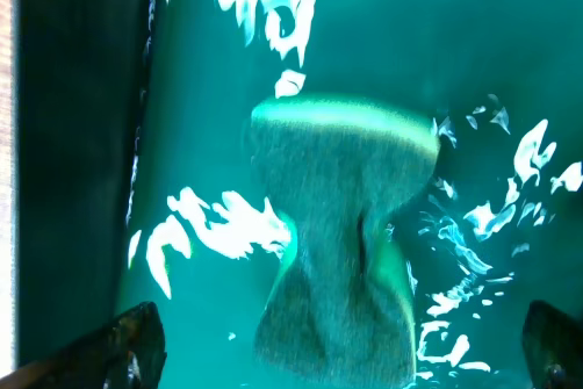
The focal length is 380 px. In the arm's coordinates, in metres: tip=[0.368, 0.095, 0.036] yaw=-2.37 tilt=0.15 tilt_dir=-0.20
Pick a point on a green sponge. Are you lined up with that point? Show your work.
Green sponge: at (347, 151)
Going straight down, the gripper lands at: (346, 291)
Gap right in the image: about 0.000 m
Gap up in the image: about 0.042 m
Image right, in the arm's axes = (cos(yaw), sin(yaw)) = (cos(-2.37), sin(-2.37)) = (-0.717, -0.697)
Image up, in the arm's axes = (-sin(yaw), cos(yaw)) = (0.697, -0.717)
Move = gap right * image right + gap up * image up = 0.000 * (-0.717, -0.697) + 0.042 * (0.697, -0.717) = (0.029, -0.030) m
Goal = tip + move = (0.368, 0.095) + (0.029, -0.030) = (0.397, 0.065) m
Distance to move = sqrt(0.029^2 + (-0.030)^2) = 0.042 m
Lined up (within 0.02 m)? 0.042 >= 0.02, so no
